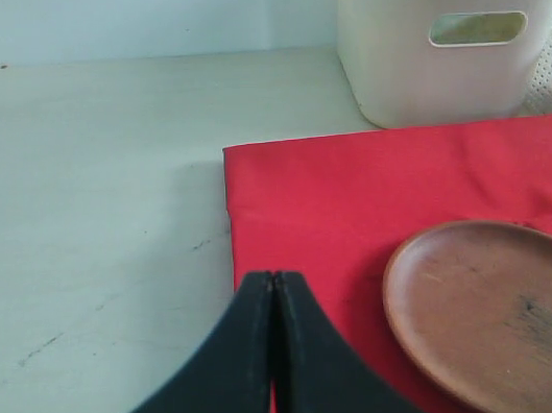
> Which is closer to the camera if you compare point (x=230, y=274) and point (x=355, y=128)?
A. point (x=355, y=128)
B. point (x=230, y=274)
B. point (x=230, y=274)
> How far does point (x=355, y=128) sit from point (x=508, y=41)?
A. 148 mm
B. 47 mm
C. 26 mm
D. 83 mm
A. 148 mm
> Point (x=444, y=154) is less than 870 mm from camera, true?
A. No
B. Yes
B. Yes
